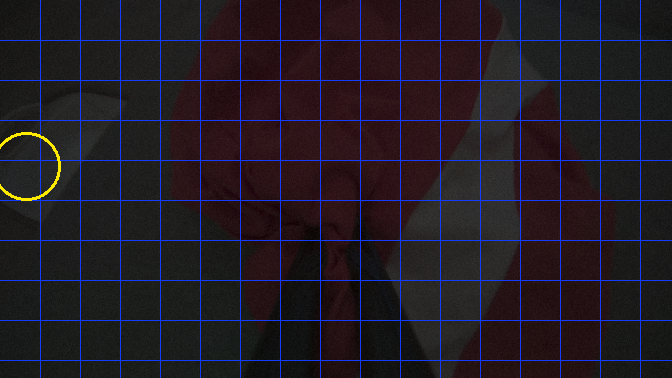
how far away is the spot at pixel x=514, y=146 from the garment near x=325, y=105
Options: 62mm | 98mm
98mm
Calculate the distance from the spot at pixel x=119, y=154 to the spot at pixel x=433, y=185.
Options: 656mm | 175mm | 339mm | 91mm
175mm
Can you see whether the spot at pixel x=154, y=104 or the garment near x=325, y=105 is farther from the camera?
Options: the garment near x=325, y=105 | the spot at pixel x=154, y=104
the spot at pixel x=154, y=104
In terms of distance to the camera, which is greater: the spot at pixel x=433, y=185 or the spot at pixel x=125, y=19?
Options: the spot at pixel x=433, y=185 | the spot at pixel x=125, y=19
the spot at pixel x=125, y=19
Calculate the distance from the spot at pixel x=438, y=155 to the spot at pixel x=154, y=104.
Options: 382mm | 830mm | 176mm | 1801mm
176mm
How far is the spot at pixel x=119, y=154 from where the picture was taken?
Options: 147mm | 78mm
147mm
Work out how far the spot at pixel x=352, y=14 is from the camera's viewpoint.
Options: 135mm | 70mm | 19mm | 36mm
135mm
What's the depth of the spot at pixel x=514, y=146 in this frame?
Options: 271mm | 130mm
130mm
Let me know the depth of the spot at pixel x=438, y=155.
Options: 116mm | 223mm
116mm
